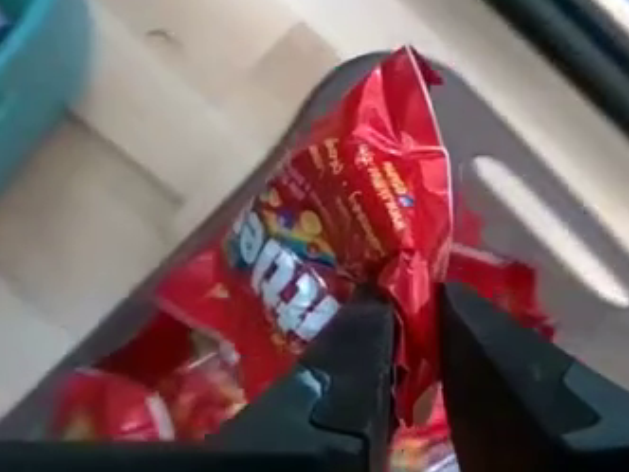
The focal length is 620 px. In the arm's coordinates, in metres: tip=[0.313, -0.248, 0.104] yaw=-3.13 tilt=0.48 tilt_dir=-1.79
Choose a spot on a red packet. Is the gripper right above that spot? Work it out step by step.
Red packet: at (343, 226)
Where the gripper would land: (360, 296)
Offset right in the picture ≈ -0.015 m
Offset up in the picture ≈ 0.015 m
Picture right, in the arm's axes = (cos(yaw), sin(yaw)) = (cos(-3.13), sin(-3.13)) = (-1.000, -0.012)
Picture up, in the arm's axes = (-sin(yaw), cos(yaw)) = (0.012, -1.000)
Move = offset right × picture right + offset up × picture up = -0.015 × (-1.000, -0.012) + 0.015 × (0.012, -1.000) = (0.015, -0.015) m
Goal = tip + move = (0.313, -0.248) + (0.015, -0.015) = (0.328, -0.263) m
Length of the move = √(0.015² + (-0.015)²) = 0.021 m
Lined up (within 0.02 m)? 0.021 ≥ 0.02, so no
